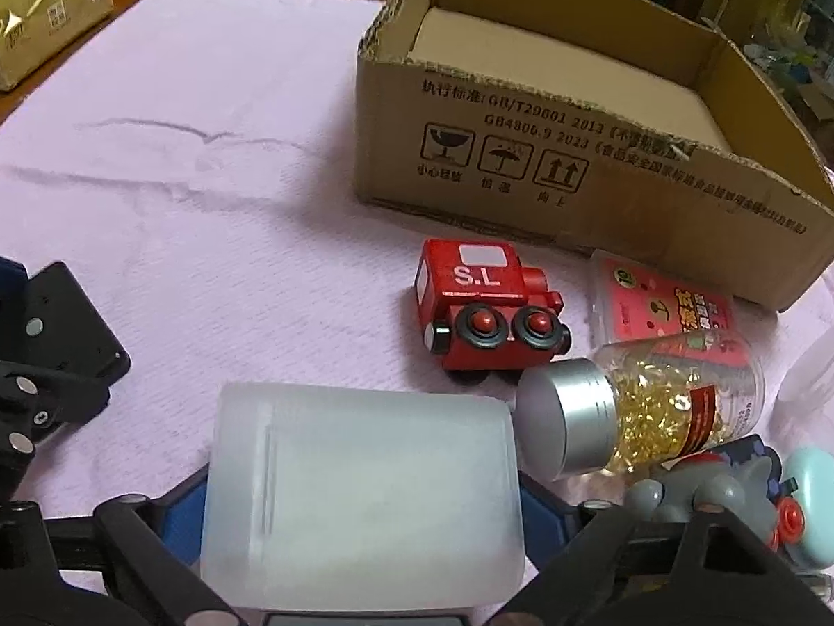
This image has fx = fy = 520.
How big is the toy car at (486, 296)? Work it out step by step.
Real size: about 4.9 cm
Edges: (474, 242), (504, 370)
Apparent size = sqrt((504 - 474)^2 + (370 - 242)^2) = 131 px
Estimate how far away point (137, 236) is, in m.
0.21
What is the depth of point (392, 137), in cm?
19.6
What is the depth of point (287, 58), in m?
0.29
